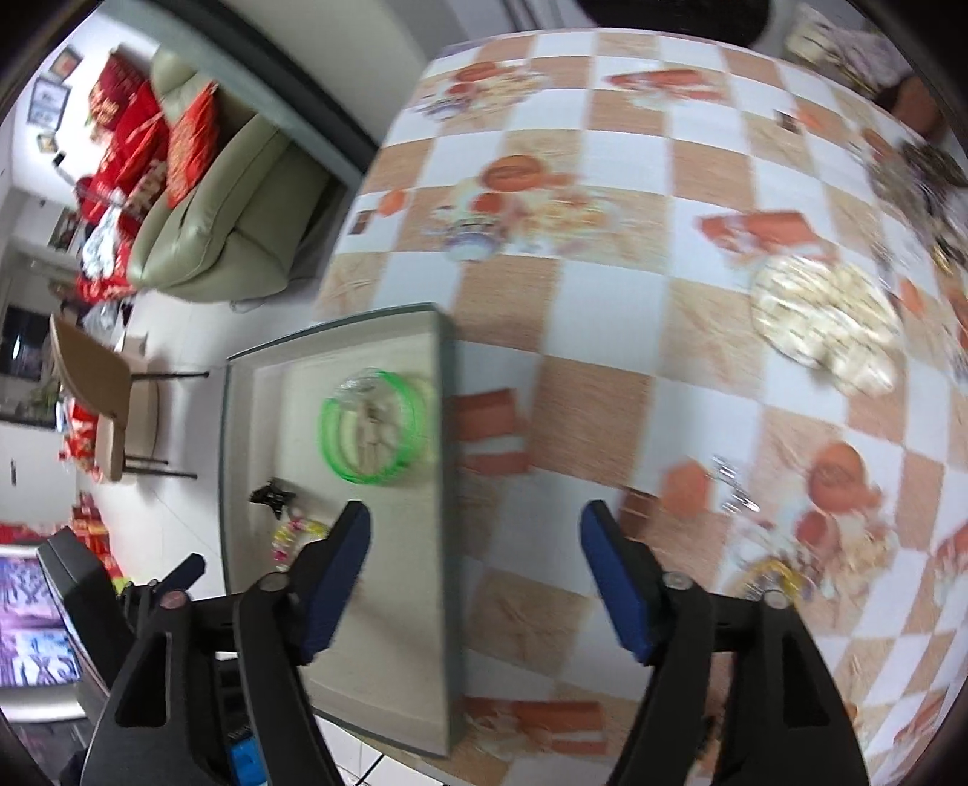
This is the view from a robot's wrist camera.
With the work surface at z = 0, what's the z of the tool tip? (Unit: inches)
The drop is 3.3 inches.
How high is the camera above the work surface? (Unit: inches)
It's 8.2 inches up.
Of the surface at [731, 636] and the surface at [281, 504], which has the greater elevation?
The surface at [731, 636] is higher.
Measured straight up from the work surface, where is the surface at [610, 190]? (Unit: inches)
Its height is 0.0 inches.
